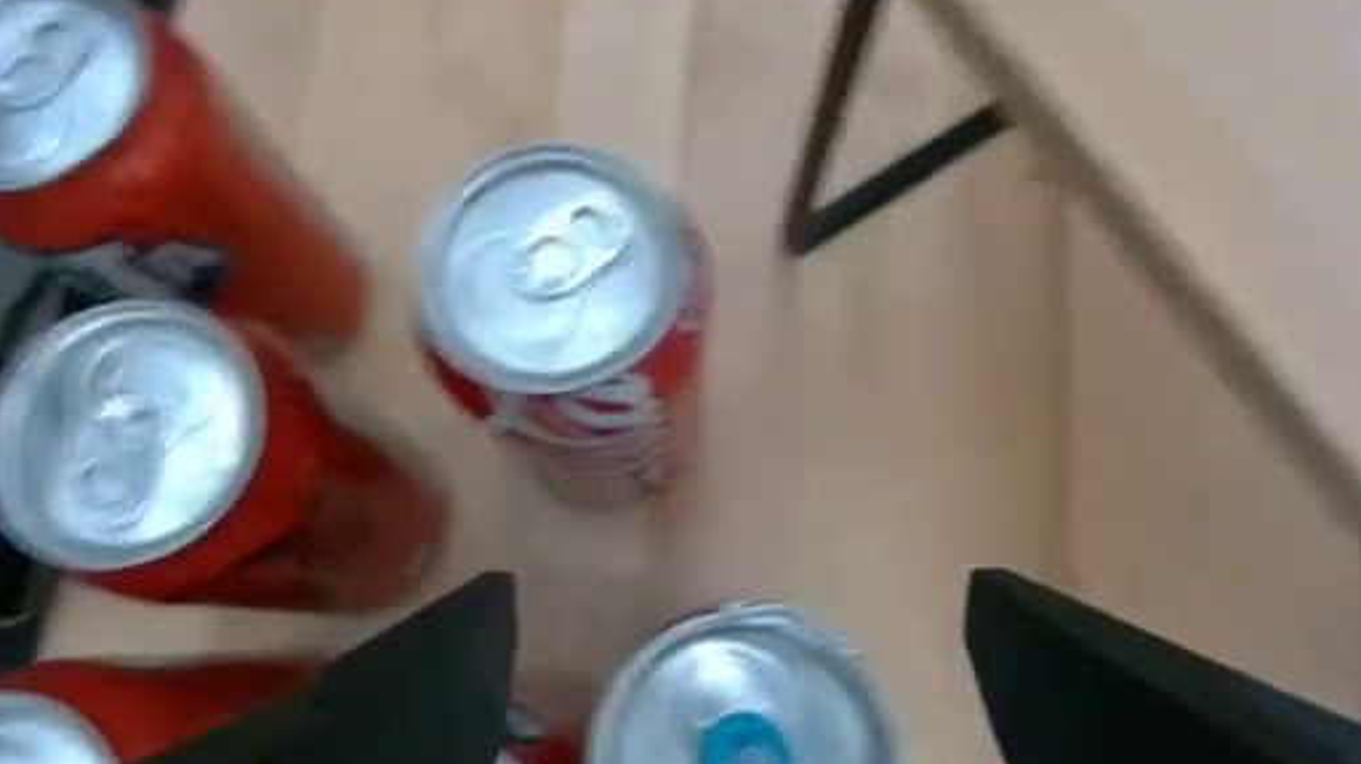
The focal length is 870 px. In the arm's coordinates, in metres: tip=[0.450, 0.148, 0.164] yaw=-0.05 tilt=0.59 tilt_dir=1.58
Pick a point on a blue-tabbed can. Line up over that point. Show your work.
Blue-tabbed can: at (739, 762)
Going straight down, the gripper lands at: (744, 616)
Offset right in the image ≈ -0.001 m
Offset up in the image ≈ -0.024 m
Image right, in the arm's axes = (cos(yaw), sin(yaw)) = (cos(-0.05), sin(-0.05)) = (0.999, -0.050)
Image up, in the arm's axes = (-sin(yaw), cos(yaw)) = (0.050, 0.999)
Move = offset right × image right + offset up × image up = -0.001 × (0.999, -0.050) + (-0.024) × (0.050, 0.999) = (-0.002, -0.024) m
New position = tip + move = (0.450, 0.148) + (-0.002, -0.024) = (0.448, 0.124) m
Length of the move = √((-0.002)² + (-0.024)²) = 0.024 m
Already lined up (within 0.02 m)? 0.024 ≥ 0.02, so no
